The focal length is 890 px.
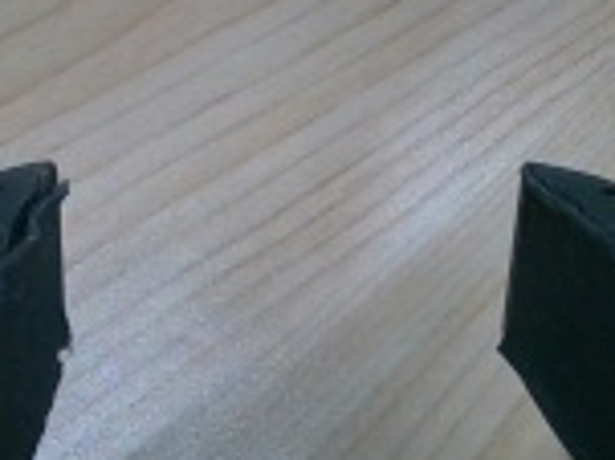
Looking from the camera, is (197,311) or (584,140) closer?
(197,311)

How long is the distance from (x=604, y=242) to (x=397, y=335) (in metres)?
0.06

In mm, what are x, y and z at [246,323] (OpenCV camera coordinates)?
(-10, 14, 133)

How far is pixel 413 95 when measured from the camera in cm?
16.5

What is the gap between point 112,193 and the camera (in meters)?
0.14

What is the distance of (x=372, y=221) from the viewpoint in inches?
5.76

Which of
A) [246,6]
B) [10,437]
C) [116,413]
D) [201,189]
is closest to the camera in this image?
[10,437]

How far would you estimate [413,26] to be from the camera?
0.18 m

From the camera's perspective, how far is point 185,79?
163 millimetres

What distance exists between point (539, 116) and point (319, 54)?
42 mm

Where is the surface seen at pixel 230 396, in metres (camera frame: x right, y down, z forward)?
(-0.011, 0.023, 0.126)

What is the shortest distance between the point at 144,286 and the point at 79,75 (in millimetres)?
49

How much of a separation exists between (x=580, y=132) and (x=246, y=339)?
0.07 metres

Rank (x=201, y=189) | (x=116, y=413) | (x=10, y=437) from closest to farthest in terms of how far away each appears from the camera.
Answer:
(x=10, y=437)
(x=116, y=413)
(x=201, y=189)

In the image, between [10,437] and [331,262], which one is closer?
[10,437]

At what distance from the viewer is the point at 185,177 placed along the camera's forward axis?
0.15 m

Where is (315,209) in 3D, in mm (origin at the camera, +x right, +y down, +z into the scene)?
(1, -3, 147)

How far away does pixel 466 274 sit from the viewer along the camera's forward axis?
0.465 feet

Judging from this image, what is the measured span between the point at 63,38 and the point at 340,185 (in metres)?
0.06

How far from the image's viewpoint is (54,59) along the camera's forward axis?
0.535ft

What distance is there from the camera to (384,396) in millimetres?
128

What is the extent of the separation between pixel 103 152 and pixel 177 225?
21 millimetres

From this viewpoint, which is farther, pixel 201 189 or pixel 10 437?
pixel 201 189
